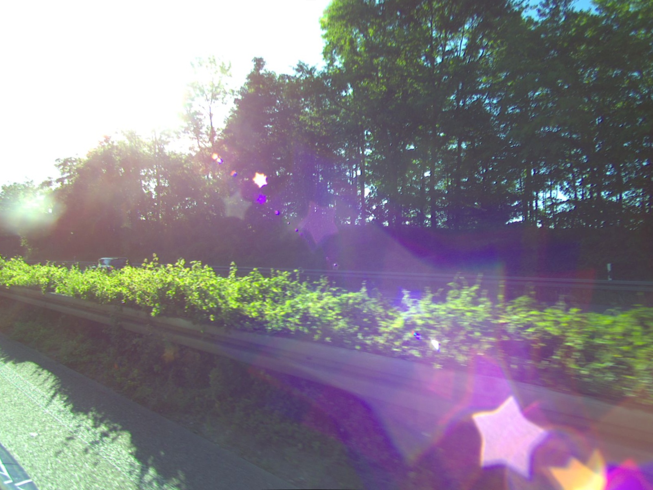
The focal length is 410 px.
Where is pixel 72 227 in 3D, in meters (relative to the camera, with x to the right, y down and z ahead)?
(-31.85, -2.13, 50.09)

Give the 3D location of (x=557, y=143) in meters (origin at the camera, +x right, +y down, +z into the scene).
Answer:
(7.86, -3.36, 14.15)

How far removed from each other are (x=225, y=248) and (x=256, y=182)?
6367 mm

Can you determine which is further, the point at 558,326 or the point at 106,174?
the point at 106,174

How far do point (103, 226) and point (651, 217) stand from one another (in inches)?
1900

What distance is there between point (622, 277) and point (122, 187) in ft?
136

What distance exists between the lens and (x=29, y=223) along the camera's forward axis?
47590 millimetres

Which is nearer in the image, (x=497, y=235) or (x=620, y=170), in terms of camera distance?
(x=620, y=170)

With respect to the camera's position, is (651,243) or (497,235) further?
(497,235)

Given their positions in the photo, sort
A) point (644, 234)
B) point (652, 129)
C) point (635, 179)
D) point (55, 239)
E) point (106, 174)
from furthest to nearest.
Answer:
point (55, 239) > point (106, 174) > point (644, 234) > point (635, 179) > point (652, 129)

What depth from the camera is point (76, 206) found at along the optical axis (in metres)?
42.8

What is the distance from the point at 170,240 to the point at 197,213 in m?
4.65

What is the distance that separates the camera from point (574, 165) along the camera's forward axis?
16437 mm

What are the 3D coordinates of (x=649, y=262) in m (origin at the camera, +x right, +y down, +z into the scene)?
(12.21, 0.64, 15.81)

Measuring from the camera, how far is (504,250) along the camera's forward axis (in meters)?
20.2

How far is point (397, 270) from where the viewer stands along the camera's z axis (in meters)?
22.4

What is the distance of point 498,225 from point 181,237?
29.6m

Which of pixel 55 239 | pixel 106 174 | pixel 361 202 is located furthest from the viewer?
pixel 55 239

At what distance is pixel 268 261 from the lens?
2958cm

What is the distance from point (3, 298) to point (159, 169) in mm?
36847

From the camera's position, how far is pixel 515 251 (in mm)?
19803

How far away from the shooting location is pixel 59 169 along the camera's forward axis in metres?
61.5

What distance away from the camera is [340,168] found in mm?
32909
